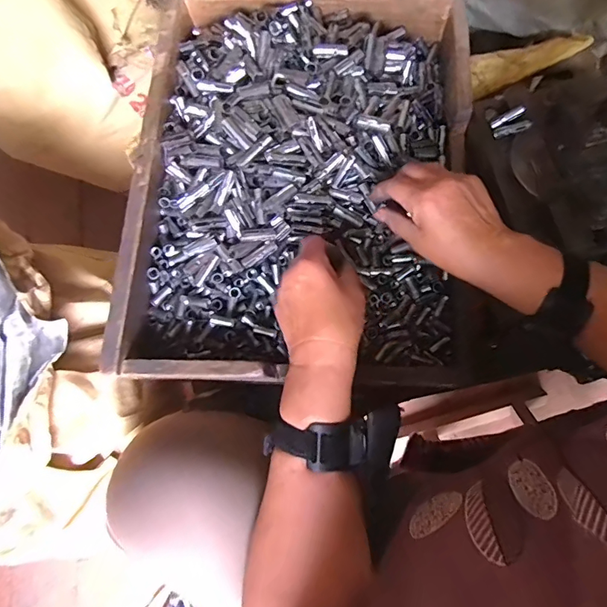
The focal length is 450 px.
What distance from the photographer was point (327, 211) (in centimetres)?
48.0

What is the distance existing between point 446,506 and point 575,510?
94 millimetres

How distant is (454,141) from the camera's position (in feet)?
1.61

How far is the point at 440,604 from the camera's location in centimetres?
28.0

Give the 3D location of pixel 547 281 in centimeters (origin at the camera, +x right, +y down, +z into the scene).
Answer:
(20.4, -1.8, 36.4)

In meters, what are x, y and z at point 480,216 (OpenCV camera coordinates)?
(0.156, -0.077, 0.385)

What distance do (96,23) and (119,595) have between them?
0.96 m

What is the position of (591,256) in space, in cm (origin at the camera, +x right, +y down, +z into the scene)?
(30.3, -5.0, 45.5)

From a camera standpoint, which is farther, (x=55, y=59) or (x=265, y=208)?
(x=55, y=59)

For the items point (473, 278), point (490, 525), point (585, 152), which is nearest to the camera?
point (490, 525)

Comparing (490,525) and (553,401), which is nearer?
(490,525)

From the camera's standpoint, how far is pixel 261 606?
1.083ft

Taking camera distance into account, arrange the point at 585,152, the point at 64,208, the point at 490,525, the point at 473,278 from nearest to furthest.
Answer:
the point at 490,525 → the point at 473,278 → the point at 585,152 → the point at 64,208

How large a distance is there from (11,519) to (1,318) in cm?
18.8

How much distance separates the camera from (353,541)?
0.33m

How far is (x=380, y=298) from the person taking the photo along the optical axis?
0.47 metres

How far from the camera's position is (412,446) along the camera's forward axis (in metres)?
0.56

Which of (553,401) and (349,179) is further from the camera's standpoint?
(553,401)

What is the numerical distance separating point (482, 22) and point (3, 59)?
0.66 meters

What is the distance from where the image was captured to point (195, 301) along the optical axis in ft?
1.55

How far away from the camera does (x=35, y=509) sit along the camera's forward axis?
44.9 cm

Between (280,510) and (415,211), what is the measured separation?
26.8 centimetres

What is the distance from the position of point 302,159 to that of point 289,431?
0.27m
